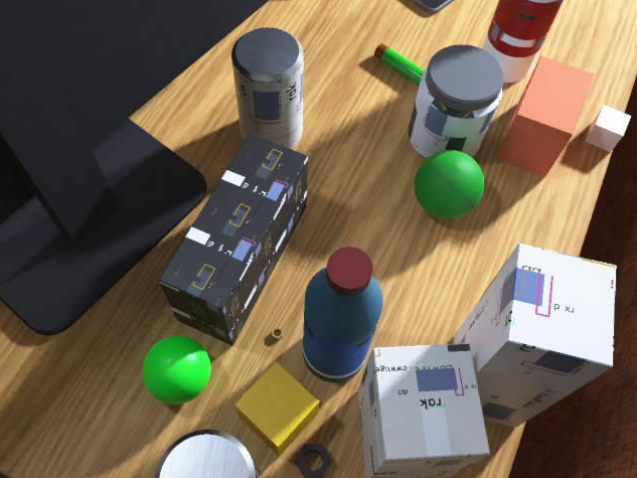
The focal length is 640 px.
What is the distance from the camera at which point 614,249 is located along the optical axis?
823 millimetres

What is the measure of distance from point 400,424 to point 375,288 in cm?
9.3

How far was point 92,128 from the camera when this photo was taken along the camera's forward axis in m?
0.565

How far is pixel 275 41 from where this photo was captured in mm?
583

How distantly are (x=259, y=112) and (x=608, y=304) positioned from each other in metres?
0.351

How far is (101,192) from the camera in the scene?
587 mm

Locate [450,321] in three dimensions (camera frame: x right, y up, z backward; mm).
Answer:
(122, -76, -594)

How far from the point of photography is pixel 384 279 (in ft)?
2.006

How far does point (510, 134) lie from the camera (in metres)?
0.639

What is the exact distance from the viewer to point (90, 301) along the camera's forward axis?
0.581m

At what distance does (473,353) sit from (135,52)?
37.8 cm

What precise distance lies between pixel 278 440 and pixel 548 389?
20.3 centimetres

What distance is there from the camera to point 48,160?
504mm

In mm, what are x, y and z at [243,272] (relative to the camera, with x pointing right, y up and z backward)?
(-60, -27, -507)

